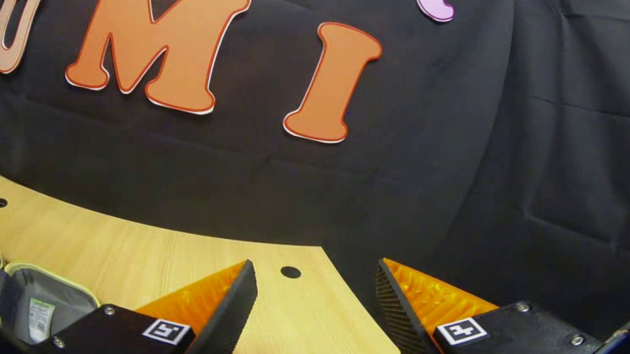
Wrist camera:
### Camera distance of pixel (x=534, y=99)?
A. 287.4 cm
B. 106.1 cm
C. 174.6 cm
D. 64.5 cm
D

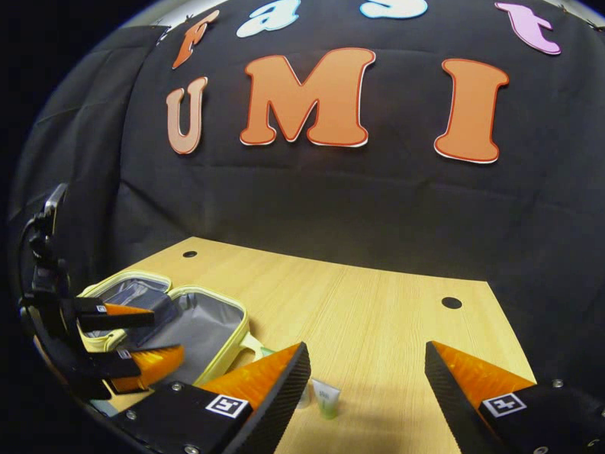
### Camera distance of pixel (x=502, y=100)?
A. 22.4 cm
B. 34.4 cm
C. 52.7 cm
B

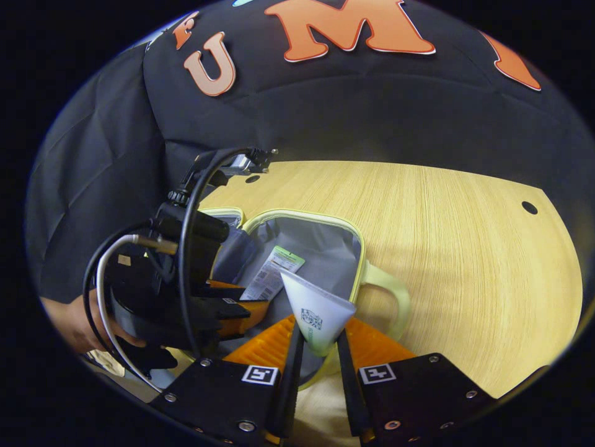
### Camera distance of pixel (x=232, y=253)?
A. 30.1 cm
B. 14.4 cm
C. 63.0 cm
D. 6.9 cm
A

